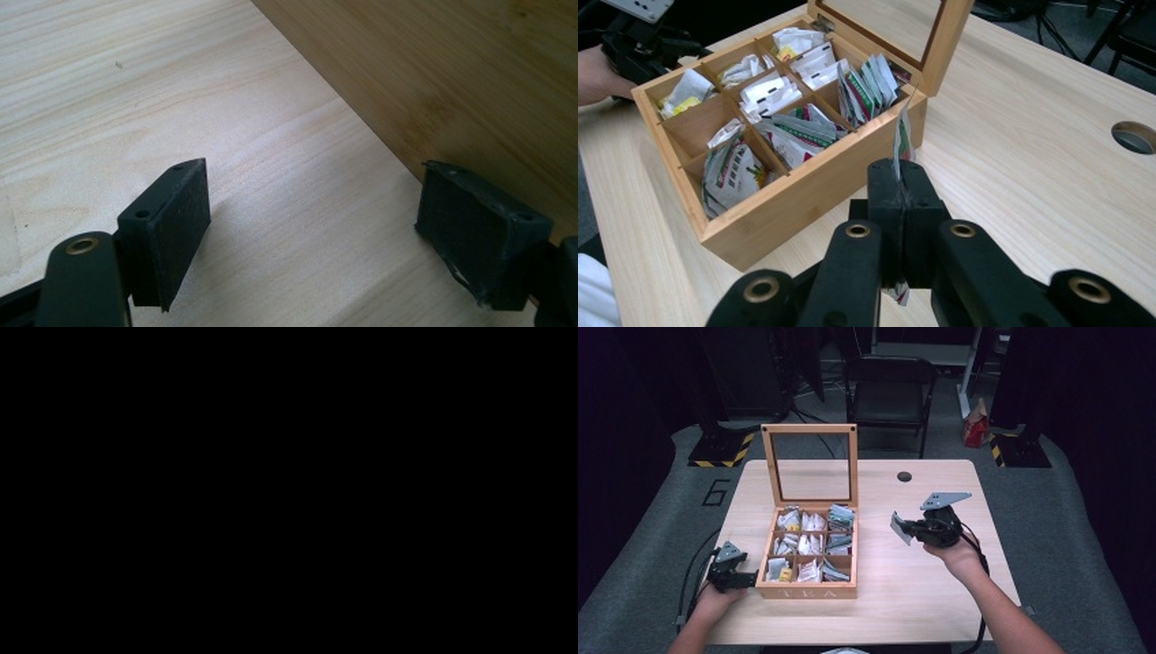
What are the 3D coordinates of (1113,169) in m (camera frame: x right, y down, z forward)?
(0.261, 0.007, 0.309)

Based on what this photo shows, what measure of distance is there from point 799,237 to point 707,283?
0.090 metres

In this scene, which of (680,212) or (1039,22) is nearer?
(680,212)

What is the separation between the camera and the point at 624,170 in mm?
353

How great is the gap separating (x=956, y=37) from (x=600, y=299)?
1.434 ft

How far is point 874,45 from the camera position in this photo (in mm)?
322

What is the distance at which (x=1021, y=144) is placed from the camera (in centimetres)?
33.7

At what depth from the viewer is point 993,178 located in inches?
12.32

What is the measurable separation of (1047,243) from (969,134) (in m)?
0.141

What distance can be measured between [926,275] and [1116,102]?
423mm

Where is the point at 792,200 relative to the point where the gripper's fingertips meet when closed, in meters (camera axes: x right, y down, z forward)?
(-0.071, 0.025, 0.139)

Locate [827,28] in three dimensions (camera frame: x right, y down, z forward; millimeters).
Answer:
(-48, -168, 370)

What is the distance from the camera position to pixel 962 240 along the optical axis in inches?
2.62

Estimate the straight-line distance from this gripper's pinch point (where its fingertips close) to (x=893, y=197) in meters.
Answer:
0.030

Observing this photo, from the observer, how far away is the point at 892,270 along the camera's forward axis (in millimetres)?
81

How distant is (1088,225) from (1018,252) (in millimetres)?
75

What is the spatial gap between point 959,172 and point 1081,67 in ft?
0.858

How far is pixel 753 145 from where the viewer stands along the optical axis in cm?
28.8

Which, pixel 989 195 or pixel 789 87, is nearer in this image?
pixel 989 195

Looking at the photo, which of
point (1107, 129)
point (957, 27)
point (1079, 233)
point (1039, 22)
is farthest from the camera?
point (1039, 22)

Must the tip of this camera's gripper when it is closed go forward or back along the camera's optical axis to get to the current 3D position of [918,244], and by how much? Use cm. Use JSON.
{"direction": "back", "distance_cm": 3.4}

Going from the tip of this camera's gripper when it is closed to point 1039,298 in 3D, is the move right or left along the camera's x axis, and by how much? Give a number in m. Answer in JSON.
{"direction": "right", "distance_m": 0.021}

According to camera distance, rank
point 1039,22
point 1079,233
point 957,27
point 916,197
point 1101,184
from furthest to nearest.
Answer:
point 1039,22 > point 1101,184 > point 1079,233 > point 957,27 > point 916,197

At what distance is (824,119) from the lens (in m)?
0.274

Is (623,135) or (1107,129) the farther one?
(623,135)

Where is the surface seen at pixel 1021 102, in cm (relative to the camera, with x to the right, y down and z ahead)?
(19.8, -7.7, 37.5)

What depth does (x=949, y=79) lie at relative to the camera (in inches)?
16.15
